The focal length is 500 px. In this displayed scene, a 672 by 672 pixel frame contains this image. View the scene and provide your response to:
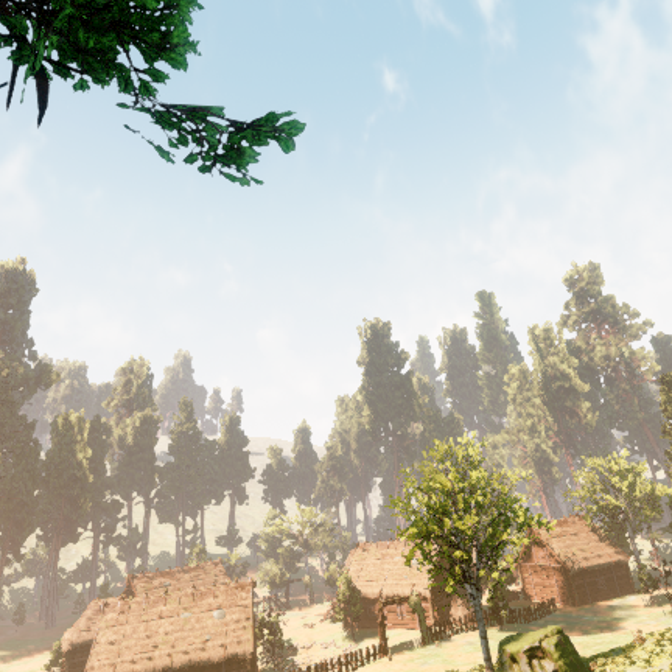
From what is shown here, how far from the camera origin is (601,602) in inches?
2010

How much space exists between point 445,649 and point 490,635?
5.40 meters

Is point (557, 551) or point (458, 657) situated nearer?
point (458, 657)

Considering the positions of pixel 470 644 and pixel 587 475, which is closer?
pixel 470 644

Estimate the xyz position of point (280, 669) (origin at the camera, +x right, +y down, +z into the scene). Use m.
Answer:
(-5.04, 31.66, 50.02)

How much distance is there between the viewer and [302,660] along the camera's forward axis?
52225mm

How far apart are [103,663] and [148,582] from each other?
71.2ft

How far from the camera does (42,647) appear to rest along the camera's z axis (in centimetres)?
6459

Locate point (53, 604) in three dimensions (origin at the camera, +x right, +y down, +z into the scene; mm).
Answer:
(-40441, 38380, 76596)

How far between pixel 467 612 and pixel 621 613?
13775mm

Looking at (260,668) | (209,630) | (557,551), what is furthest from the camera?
(557,551)

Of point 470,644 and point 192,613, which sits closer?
point 470,644

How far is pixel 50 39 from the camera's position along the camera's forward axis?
3367 mm

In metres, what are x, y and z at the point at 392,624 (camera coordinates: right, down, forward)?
(6.10, 29.47, 53.02)

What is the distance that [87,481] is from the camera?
7942 centimetres

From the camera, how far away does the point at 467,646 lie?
126 ft

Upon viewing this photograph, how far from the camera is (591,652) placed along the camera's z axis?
31508 mm

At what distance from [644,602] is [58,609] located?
275 feet

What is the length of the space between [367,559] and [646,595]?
29280 millimetres

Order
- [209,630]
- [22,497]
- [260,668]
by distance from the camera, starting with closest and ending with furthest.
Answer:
1. [209,630]
2. [260,668]
3. [22,497]

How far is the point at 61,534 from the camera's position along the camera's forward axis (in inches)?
3113

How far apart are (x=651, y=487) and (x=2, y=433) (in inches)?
3325

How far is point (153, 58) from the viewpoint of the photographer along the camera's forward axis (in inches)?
197
